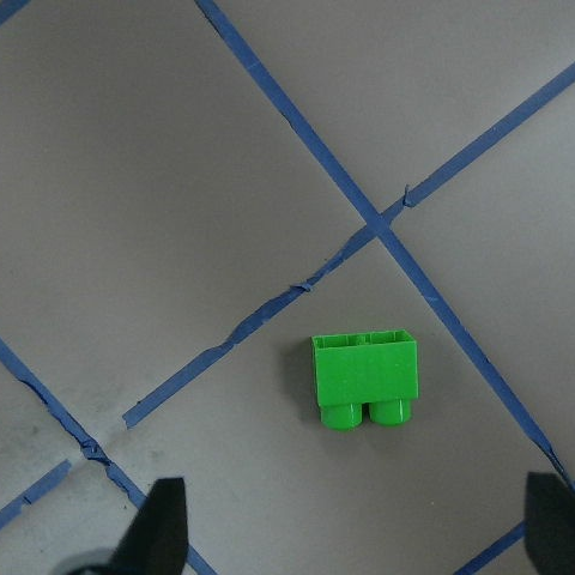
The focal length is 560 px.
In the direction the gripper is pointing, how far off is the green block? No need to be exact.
about 178 millimeters
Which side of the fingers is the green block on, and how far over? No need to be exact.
right 24 millimeters
